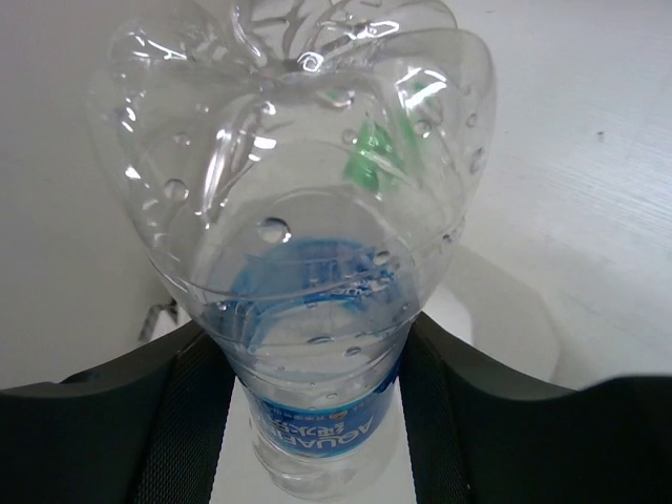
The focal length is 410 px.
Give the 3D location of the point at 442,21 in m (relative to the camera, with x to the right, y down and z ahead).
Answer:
(0.129, -0.288, 0.495)

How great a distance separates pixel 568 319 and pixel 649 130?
0.183 meters

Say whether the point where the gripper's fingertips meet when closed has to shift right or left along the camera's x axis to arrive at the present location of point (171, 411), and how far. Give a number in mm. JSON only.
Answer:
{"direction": "left", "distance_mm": 27}

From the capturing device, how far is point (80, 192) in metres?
0.660

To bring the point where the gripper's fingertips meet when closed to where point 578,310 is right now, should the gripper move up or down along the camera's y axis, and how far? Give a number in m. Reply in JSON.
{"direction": "down", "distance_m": 0.032}

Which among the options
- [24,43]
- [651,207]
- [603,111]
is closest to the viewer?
[651,207]

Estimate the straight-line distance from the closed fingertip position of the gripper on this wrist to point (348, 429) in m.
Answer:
0.045

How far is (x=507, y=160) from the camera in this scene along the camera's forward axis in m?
0.437

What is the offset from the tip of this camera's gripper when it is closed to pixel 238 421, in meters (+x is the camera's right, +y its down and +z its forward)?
(-0.150, 0.246, 0.509)

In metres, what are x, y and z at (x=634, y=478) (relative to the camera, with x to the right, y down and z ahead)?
(0.024, 0.018, 0.033)

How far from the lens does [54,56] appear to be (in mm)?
550

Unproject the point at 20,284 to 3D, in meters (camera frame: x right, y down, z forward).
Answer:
(-0.517, 0.042, 0.665)

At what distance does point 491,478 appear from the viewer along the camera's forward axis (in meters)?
0.061

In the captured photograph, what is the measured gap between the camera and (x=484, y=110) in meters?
0.458

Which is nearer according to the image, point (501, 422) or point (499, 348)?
point (501, 422)

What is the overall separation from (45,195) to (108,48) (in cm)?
24.1

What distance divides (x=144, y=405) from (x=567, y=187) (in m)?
0.429

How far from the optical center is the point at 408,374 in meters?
0.114

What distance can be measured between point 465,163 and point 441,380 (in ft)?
1.406

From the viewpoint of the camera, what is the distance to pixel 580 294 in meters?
0.384

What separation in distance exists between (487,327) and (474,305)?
0.027 metres

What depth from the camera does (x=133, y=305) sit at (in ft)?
2.751

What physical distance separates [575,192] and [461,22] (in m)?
0.247

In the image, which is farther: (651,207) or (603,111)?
(603,111)

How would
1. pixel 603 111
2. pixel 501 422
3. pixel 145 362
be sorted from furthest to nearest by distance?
1. pixel 603 111
2. pixel 145 362
3. pixel 501 422

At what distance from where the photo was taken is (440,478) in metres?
0.080

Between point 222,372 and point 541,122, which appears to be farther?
point 541,122
